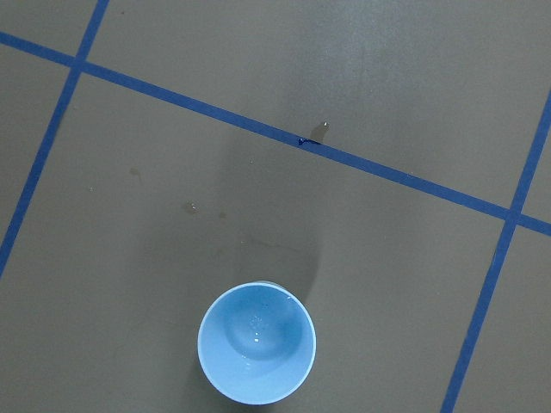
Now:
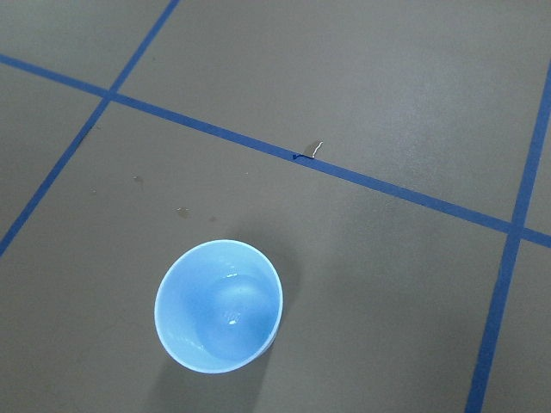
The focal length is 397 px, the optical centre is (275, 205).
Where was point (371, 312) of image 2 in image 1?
[379, 299]
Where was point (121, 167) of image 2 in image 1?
[113, 158]
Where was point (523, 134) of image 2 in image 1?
[533, 112]
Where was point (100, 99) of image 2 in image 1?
[68, 70]
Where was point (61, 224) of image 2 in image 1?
[61, 226]
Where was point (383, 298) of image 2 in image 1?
[390, 287]
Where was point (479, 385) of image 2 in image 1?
[467, 354]
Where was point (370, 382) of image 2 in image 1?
[378, 358]
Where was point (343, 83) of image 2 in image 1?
[349, 48]
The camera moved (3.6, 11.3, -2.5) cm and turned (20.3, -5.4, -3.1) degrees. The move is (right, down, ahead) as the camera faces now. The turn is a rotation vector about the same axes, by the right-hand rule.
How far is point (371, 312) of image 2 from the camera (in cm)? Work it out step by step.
Match in image 1: (379, 299)
Lens distortion: small
Without the rotation = (379, 299) rotated by (-20.3, 5.4, 3.1) degrees = (432, 484)
Parallax in y = 484 − 312 = 172 px
Pixels from centre = 484 − 205 = 279 px
Depth = (focal length × move down − pixels from centre × move ahead) / parallax = (397 × 11.3 − 279 × (-2.5)) / 172 = (4486.1 − (-697.5)) / 172 = 5183.6 / 172 = 30.1 cm
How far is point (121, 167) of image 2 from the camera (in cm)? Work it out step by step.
Match in image 1: (113, 158)
Lens distortion: small
Without the rotation = (113, 158) rotated by (-20.3, 5.4, 3.1) degrees = (152, 292)
Parallax in y = 292 − 167 = 125 px
Pixels from centre = 292 − 205 = 87 px
Depth = (focal length × move down − pixels from centre × move ahead) / parallax = (397 × 11.3 − 87 × (-2.5)) / 125 = (4486.1 − (-217.5)) / 125 = 4703.6 / 125 = 37.6 cm
